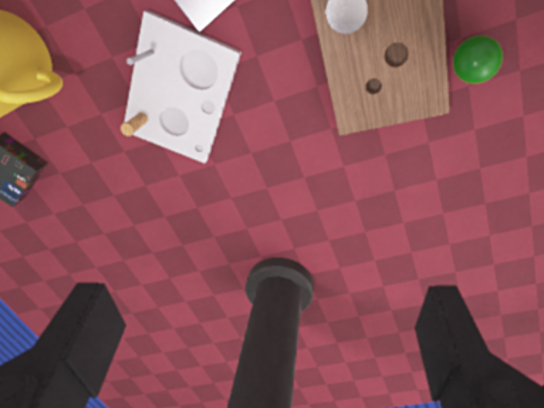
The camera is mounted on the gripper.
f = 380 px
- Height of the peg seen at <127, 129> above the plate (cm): 3.4
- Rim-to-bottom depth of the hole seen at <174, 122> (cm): 0.7
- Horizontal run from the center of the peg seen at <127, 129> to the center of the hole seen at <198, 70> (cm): 8.3
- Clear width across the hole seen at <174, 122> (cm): 3.2
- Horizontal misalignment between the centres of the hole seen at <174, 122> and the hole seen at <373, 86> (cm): 20.5
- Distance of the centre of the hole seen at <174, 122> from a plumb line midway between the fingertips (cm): 15.5
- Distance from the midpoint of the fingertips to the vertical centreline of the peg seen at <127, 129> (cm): 18.6
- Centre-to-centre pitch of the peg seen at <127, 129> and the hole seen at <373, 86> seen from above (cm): 23.7
